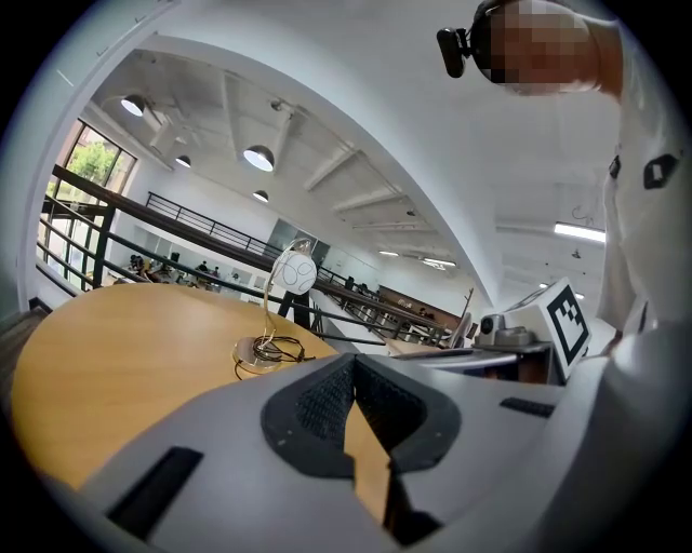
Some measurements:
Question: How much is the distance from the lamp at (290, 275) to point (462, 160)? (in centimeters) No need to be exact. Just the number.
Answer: 253

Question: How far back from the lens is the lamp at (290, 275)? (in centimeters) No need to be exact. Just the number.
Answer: 42

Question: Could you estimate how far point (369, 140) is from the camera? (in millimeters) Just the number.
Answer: 1038

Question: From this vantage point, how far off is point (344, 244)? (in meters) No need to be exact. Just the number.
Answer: 6.37

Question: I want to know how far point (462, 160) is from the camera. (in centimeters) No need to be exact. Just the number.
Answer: 160

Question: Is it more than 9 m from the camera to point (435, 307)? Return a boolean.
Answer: False

